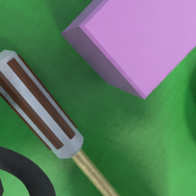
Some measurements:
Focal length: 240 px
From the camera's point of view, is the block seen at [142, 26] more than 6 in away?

No.

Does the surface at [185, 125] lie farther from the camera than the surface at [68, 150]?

Yes.

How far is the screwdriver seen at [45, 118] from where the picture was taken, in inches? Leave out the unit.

4.7

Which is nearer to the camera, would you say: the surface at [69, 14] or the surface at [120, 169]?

surface at [69, 14]

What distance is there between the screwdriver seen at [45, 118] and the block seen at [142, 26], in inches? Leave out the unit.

2.5

